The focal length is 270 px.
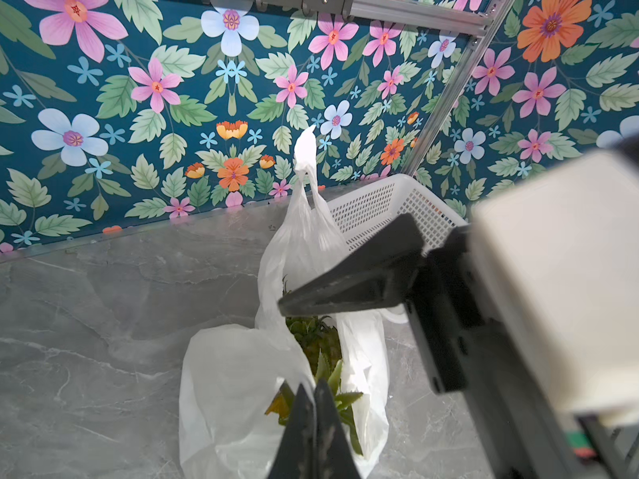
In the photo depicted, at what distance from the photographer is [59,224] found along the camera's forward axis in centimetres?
49.4

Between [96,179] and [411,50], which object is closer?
[96,179]

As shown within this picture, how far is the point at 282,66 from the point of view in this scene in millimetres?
495

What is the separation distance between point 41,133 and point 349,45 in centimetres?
53.1

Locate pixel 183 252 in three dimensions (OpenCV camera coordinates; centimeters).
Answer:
(-27.8, 2.6, 54.5)

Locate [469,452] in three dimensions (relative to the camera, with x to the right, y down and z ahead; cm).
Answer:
(24.7, 32.9, 44.0)

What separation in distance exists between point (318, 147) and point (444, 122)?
1.350 ft

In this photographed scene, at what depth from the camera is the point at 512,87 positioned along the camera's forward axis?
25.43 inches

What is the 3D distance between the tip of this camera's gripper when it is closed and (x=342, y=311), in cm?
6.6

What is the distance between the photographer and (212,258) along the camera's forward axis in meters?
0.552

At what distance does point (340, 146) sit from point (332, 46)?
0.761 ft

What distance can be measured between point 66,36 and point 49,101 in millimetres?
90

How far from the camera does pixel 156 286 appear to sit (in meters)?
0.489

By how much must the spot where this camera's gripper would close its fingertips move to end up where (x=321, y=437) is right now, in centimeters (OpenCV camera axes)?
(0.1, -0.4, -2.7)

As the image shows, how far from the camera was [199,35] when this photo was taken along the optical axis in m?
0.402

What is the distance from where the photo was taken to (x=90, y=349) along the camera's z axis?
1.331 ft

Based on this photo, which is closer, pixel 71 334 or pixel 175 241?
pixel 71 334

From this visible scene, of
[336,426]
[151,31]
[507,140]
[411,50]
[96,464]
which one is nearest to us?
[336,426]

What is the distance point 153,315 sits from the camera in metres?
0.457

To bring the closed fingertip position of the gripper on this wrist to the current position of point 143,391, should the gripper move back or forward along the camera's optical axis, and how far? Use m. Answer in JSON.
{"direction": "forward", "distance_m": 0.295}

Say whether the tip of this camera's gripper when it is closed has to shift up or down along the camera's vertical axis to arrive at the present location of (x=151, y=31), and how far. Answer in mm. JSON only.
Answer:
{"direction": "up", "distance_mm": 323}

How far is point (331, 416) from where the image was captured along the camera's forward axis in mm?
75

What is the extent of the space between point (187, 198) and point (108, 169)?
14.9 centimetres

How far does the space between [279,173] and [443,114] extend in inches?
20.35

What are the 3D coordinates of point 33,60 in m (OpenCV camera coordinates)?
(-0.364, -0.215, 0.339)

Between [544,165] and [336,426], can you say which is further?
[544,165]

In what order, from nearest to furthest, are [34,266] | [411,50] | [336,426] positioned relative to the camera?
[336,426]
[34,266]
[411,50]
